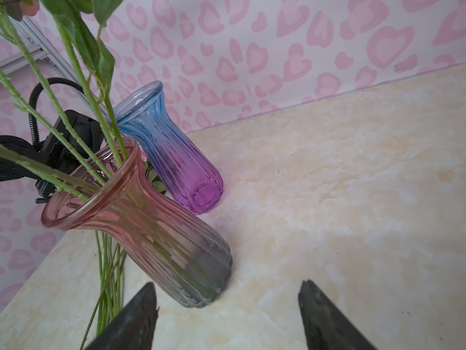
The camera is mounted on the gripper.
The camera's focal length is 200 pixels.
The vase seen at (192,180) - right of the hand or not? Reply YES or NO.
NO

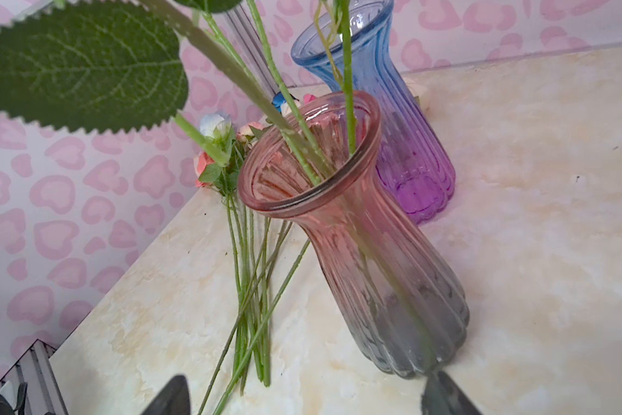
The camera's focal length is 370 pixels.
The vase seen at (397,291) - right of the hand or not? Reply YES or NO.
YES

